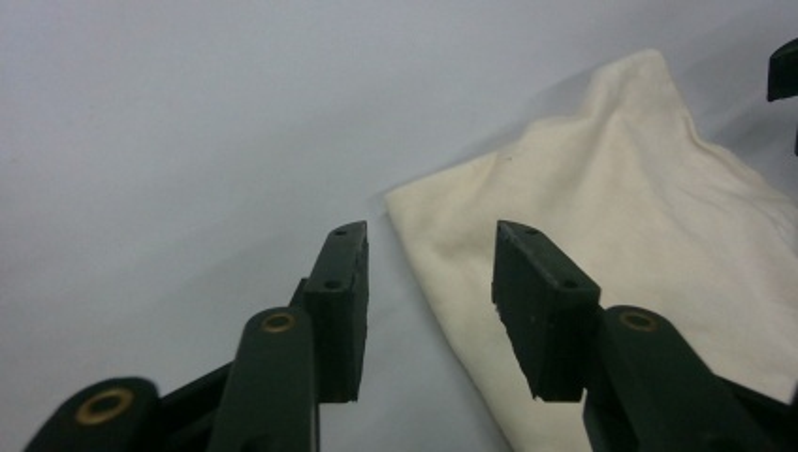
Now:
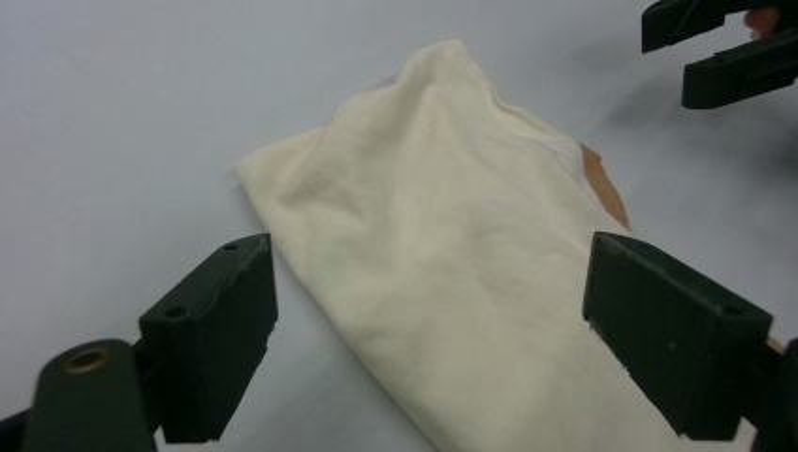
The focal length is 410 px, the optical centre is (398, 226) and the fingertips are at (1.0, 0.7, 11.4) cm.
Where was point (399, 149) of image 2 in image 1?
[576, 195]
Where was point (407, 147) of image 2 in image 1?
[585, 192]
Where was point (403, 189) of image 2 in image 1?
[577, 247]
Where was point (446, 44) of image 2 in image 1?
[644, 57]
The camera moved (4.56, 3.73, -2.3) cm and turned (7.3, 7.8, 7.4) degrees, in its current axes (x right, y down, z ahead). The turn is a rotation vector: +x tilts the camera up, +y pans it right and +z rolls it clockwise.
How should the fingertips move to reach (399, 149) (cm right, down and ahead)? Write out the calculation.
Same point in image 1: (576, 195)
Lens distortion: small
With the camera's turn undone = (576, 195) rotated by (-7.3, -7.8, -7.4) degrees = (511, 229)
Parallax in x = 511 - 399 = 112 px
Pixels from centre = 511 - 398 = 113 px
Depth = (focal length · move right - pixels from centre · move ahead) / parallax = (410 · 4.56 - 113 · (-2.3)) / 112 = (1869.6 - (-259.9)) / 112 = 2129.5 / 112 = 19.0 cm
Right of the camera = (x - centre x) · depth / focal length = (399 - 398) · 19.0 / 410 = 0.0 cm
Down from the camera = (y - centre y) · depth / focal length = (149 - 226) · 19.0 / 410 = -3.6 cm
Offset = (right, down, depth) - fingertips = (0.0, -3.6, 19.0) - (1.0, 0.7, 11.4) = (-1.0, -4.3, 7.6) cm
If I closed now, would that point be between the fingertips? no
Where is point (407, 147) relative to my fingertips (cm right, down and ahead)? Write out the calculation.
Same point in image 1: (585, 192)
Lens distortion: small
With the camera's turn undone = (585, 192) rotated by (-7.3, -7.8, -7.4) degrees = (518, 226)
Parallax in x = 518 - 407 = 111 px
Pixels from centre = 518 - 398 = 120 px
Depth = (focal length · move right - pixels from centre · move ahead) / parallax = (410 · 4.56 - 120 · (-2.3)) / 111 = (1869.6 - (-276)) / 111 = 2145.6 / 111 = 19.3 cm
Right of the camera = (x - centre x) · depth / focal length = (407 - 398) · 19.3 / 410 = 0.4 cm
Down from the camera = (y - centre y) · depth / focal length = (147 - 226) · 19.3 / 410 = -3.7 cm
Offset = (right, down, depth) - fingertips = (0.4, -3.7, 19.3) - (1.0, 0.7, 11.4) = (-0.6, -4.4, 7.9) cm
If I closed now, would that point be between the fingertips? no
